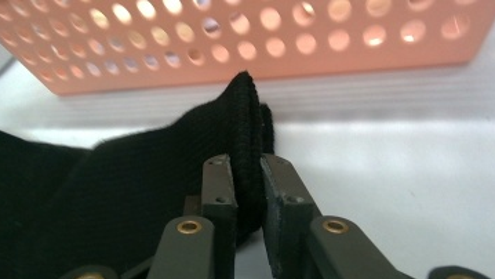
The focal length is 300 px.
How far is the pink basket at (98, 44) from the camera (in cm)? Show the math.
True size ≈ 26.1 cm
Opposite edges: (7, 46), (479, 46)
Size in the image = 479 - 7 = 472 px
Distance = focal length × true size / size in the image = 300 × 26.1 / 472 = 16.6 cm
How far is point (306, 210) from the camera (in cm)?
7.2
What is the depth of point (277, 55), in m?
0.154
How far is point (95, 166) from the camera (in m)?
0.140
